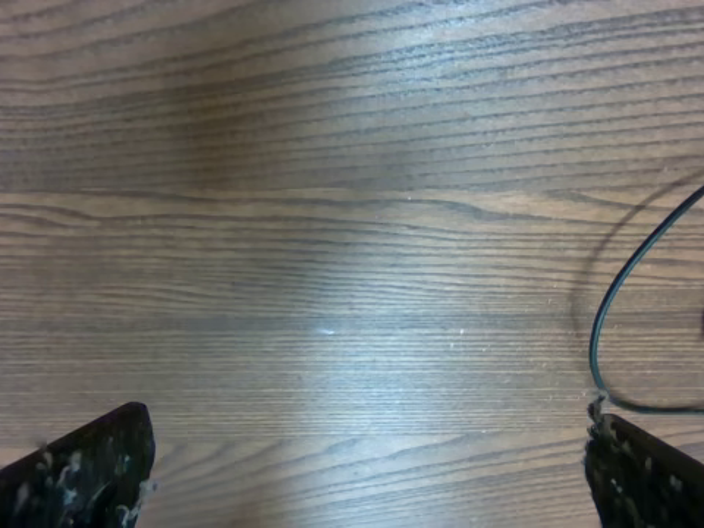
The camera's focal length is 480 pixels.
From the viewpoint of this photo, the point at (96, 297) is 0.26 meters away.
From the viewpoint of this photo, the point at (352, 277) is 0.26 meters away.
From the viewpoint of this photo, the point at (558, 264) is 0.26 meters away.
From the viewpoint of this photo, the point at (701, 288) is 0.27 meters away.
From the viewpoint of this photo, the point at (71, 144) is 0.23 meters away.
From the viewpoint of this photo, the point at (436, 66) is 0.22 meters away.
